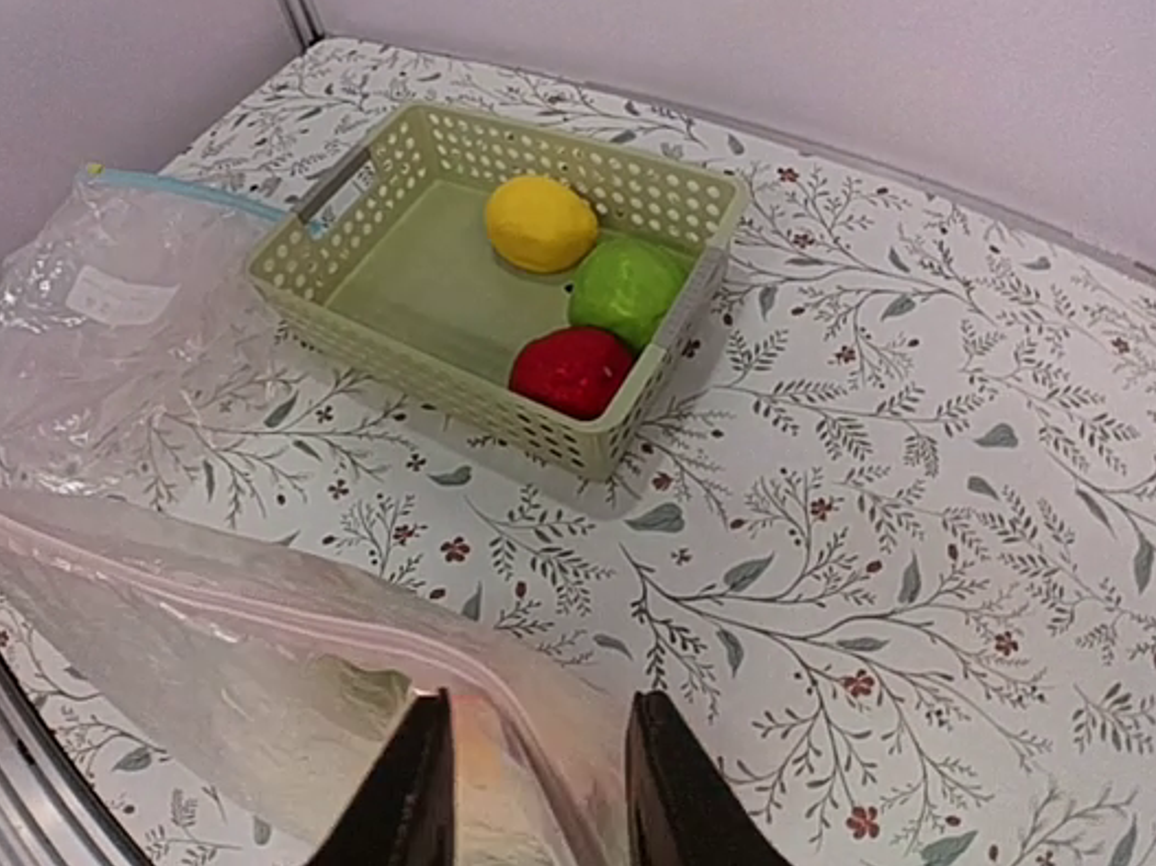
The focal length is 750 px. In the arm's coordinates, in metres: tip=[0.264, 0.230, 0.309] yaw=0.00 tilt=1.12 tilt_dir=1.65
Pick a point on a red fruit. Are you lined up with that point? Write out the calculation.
Red fruit: pixel (573, 371)
Where the gripper would land if it went straight down: (641, 806)
Error right in the picture ≈ -0.015 m
Error up in the picture ≈ 0.224 m
Picture right, in the arm's axes = (cos(yaw), sin(yaw)) = (cos(0.00), sin(0.00)) = (1.000, 0.000)
Picture up, in the arm's axes = (-sin(yaw), cos(yaw)) = (0.000, 1.000)
Move = error right × picture right + error up × picture up = -0.015 × (1.000, 0.000) + 0.224 × (0.000, 1.000) = (-0.015, 0.224) m
New position = tip + move = (0.264, 0.230) + (-0.015, 0.224) = (0.249, 0.454) m
Length of the move = √((-0.015)² + 0.224²) = 0.225 m
Lined up (within 0.02 m)? 0.225 ≥ 0.02, so no
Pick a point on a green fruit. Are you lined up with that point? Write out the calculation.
Green fruit: pixel (630, 279)
Where the gripper would land if it went straight down: (641, 806)
Error right in the picture ≈ 0.023 m
Error up in the picture ≈ 0.286 m
Picture right, in the arm's axes = (cos(yaw), sin(yaw)) = (cos(0.00), sin(0.00)) = (1.000, 0.000)
Picture up, in the arm's axes = (-sin(yaw), cos(yaw)) = (0.000, 1.000)
Move = error right × picture right + error up × picture up = 0.023 × (1.000, 0.000) + 0.286 × (0.000, 1.000) = (0.023, 0.286) m
New position = tip + move = (0.264, 0.230) + (0.023, 0.286) = (0.287, 0.516) m
Length of the move = √(0.023² + 0.286²) = 0.287 m
Lined up (within 0.02 m)? 0.287 ≥ 0.02, so no
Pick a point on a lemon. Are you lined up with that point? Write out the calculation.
Lemon: pixel (542, 224)
Where the gripper would land if it went straight down: (641, 806)
Error right in the picture ≈ -0.031 m
Error up in the picture ≈ 0.362 m
Picture right, in the arm's axes = (cos(yaw), sin(yaw)) = (cos(0.00), sin(0.00)) = (1.000, 0.000)
Picture up, in the arm's axes = (-sin(yaw), cos(yaw)) = (0.000, 1.000)
Move = error right × picture right + error up × picture up = -0.031 × (1.000, 0.000) + 0.362 × (0.000, 1.000) = (-0.031, 0.362) m
New position = tip + move = (0.264, 0.230) + (-0.031, 0.362) = (0.233, 0.592) m
Length of the move = √((-0.031)² + 0.362²) = 0.363 m
Lined up (within 0.02 m)? 0.363 ≥ 0.02, so no
